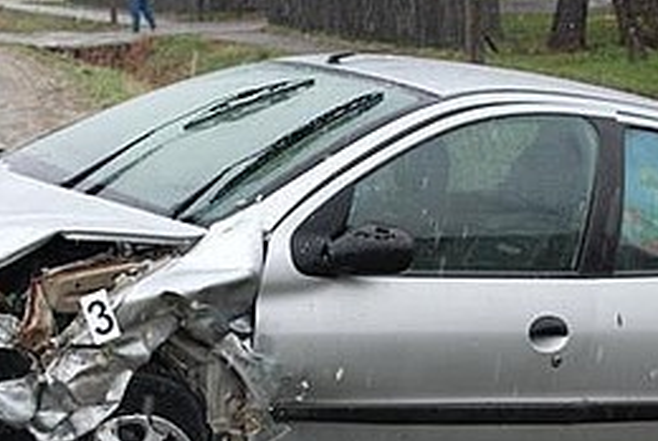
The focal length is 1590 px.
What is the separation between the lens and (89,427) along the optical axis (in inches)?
175

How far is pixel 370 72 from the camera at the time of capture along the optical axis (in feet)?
19.2

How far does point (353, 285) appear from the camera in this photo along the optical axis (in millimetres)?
4831

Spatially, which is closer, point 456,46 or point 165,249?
point 165,249

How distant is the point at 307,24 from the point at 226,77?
3325 centimetres

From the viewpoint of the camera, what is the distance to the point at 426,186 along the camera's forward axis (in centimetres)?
510

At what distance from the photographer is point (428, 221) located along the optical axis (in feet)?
16.6

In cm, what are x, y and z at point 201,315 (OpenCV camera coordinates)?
(-38, 28, 465)

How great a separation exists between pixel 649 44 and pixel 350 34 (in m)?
8.64

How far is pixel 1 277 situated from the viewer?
4.85 metres

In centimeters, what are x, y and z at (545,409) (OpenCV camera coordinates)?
(70, 61, 512)

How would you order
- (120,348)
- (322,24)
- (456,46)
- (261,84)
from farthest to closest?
(322,24), (456,46), (261,84), (120,348)

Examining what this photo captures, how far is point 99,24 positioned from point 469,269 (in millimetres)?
41846

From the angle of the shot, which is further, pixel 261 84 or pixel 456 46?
pixel 456 46

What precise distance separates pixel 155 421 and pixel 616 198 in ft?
5.83

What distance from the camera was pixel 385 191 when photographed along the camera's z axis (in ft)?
16.5

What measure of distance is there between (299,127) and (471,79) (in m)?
0.65

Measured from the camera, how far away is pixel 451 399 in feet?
16.3

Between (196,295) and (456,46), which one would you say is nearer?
(196,295)

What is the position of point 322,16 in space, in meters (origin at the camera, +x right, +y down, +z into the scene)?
(-0.15, -4.88, 38.54)

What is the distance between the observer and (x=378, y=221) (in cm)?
497

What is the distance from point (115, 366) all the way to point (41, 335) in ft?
0.78

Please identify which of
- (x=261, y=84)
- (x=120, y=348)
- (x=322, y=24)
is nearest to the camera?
(x=120, y=348)
